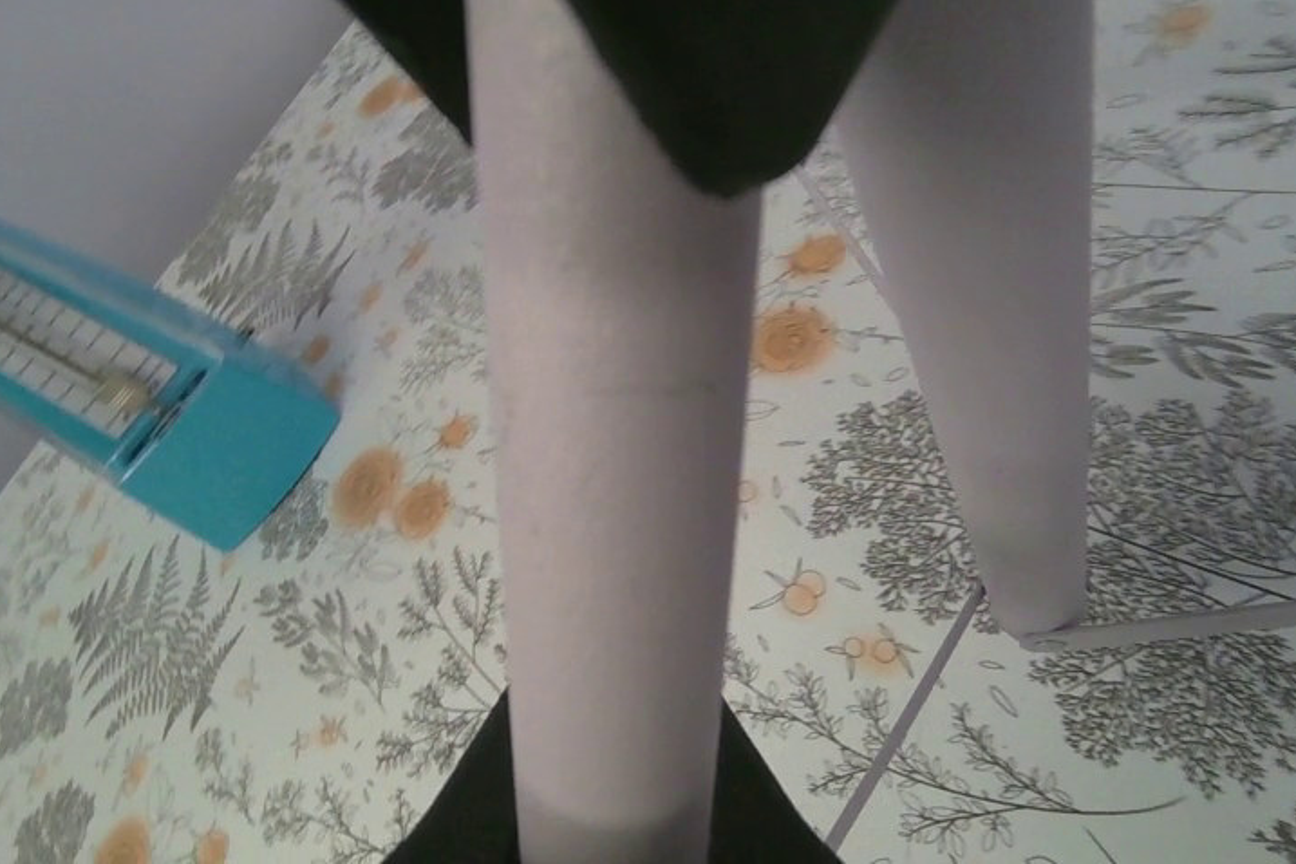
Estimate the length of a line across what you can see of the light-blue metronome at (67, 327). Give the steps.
Actual size ≈ 7.7 cm
Edges: (15, 414), (104, 266)
Size in pixels = √((104 - 15)² + (414 - 266)²) = 173 px
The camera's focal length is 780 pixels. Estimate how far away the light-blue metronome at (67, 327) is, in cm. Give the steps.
Distance from the camera = focal length · actual size / size in pixels = 780 · 7.7 / 173 = 34.7 cm
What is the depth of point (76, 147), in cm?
57.4
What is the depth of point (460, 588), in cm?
31.5
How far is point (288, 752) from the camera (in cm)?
31.9
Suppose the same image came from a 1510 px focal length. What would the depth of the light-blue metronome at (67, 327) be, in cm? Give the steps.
Distance from the camera = focal length · actual size / size in pixels = 1510 · 7.7 / 173 = 67.2 cm
